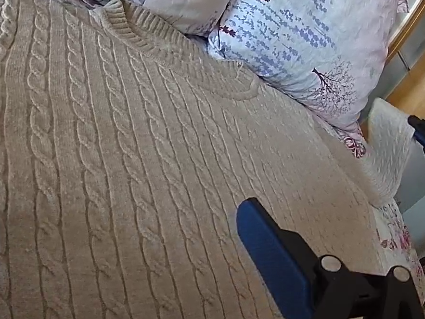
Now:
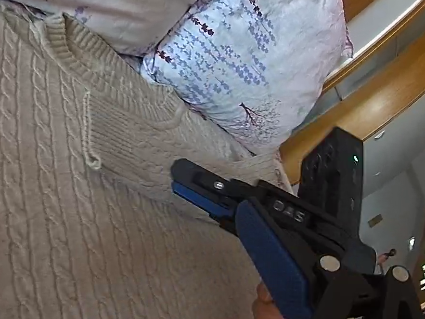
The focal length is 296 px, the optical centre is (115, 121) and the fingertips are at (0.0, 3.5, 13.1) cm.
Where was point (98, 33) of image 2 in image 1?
[158, 14]
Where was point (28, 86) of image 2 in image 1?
[95, 60]
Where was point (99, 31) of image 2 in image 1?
[159, 10]
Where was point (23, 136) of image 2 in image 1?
[96, 101]
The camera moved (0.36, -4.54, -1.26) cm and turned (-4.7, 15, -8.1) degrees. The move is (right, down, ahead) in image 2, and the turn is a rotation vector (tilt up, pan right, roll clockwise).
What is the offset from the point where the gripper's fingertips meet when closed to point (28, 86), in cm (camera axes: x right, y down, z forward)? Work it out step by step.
Match in image 1: (95, 60)
Lens distortion: small
Without the rotation = (95, 60) rotated by (4.7, -15, 8.1) degrees = (24, 22)
Shift in y = 22 - 86 = -64 px
Pixels from centre = 22 - 121 = -99 px
Depth = (focal length * move down - pixels from centre * move ahead) / shift = (296 * (-4.54) - (-99) * (-1.26)) / (-64) = (-1343.84 - 124.74) / (-64) = -1468.58 / (-64) = 22.9 cm
Right of the camera: about -6.9 cm
Down from the camera: about -2.7 cm
From the fingertips = (right, down, depth) - fingertips = (-6.9, -2.7, 22.9) - (0.0, 3.5, 13.1) = (-6.9, -6.2, 9.8) cm
Between the fingers? no
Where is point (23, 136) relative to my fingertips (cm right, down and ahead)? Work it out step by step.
Match in image 1: (96, 101)
Lens distortion: small
Without the rotation = (96, 101) rotated by (4.7, -15, 8.1) degrees = (20, 66)
Shift in y = 66 - 136 = -70 px
Pixels from centre = 66 - 121 = -55 px
Depth = (focal length * move down - pixels from centre * move ahead) / shift = (296 * (-4.54) - (-55) * (-1.26)) / (-70) = (-1343.84 - 69.3) / (-70) = -1413.14 / (-70) = 20.2 cm
Right of the camera: about -6.4 cm
Down from the camera: about 1.1 cm
From the fingertips = (right, down, depth) - fingertips = (-6.4, 1.1, 20.2) - (0.0, 3.5, 13.1) = (-6.4, -2.4, 7.1) cm
Between the fingers? no
